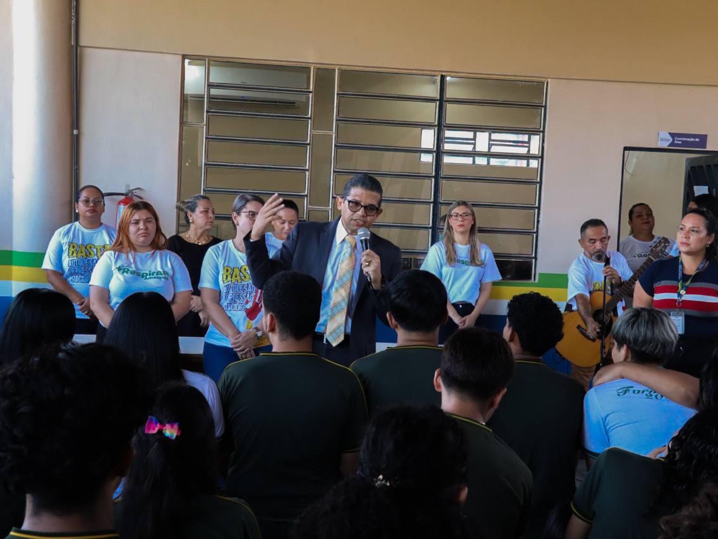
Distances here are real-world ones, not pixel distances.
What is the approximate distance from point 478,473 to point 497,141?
4.99m

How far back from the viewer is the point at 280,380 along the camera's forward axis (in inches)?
92.0

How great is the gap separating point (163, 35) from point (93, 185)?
4.53 feet

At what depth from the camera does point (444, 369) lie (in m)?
2.12

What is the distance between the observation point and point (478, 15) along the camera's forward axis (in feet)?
20.6

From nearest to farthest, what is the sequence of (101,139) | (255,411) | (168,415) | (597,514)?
(168,415) → (597,514) → (255,411) → (101,139)

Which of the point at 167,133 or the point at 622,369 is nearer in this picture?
the point at 622,369

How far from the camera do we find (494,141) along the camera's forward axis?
6523mm

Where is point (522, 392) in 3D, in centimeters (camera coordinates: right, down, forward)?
(57, 43, 258)

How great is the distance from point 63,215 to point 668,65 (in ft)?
17.3

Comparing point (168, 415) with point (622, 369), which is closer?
point (168, 415)

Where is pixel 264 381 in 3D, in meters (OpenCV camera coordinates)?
(-0.30, 0.36, 2.33)

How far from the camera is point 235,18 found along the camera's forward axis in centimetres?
605

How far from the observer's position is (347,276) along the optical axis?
3.72 m

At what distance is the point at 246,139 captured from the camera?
6.22 m

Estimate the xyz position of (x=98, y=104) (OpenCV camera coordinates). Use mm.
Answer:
(-2091, -1325, 5933)

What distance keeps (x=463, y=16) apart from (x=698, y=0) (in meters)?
2.08

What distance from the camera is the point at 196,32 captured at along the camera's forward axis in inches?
238

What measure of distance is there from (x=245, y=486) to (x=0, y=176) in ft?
14.8

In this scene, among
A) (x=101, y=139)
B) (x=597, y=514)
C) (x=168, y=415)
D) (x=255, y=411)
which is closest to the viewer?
(x=168, y=415)

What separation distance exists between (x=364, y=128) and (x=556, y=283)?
7.07 ft

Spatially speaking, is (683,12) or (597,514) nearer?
(597,514)

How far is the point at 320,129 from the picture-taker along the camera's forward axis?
6.35m
